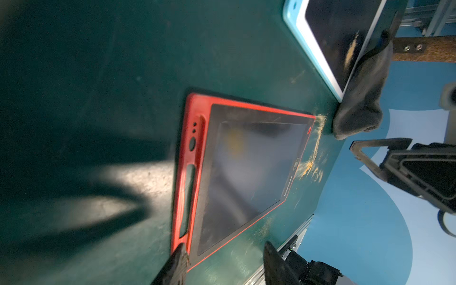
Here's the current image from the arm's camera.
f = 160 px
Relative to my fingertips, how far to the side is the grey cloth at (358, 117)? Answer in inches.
Approximately 10 in right.
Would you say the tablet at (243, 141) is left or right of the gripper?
Right.
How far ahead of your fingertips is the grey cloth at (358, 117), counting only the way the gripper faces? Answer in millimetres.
The grey cloth at (358, 117) is 235 mm ahead.
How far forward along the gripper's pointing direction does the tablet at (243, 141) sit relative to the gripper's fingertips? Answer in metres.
About 0.06 m along the axis.
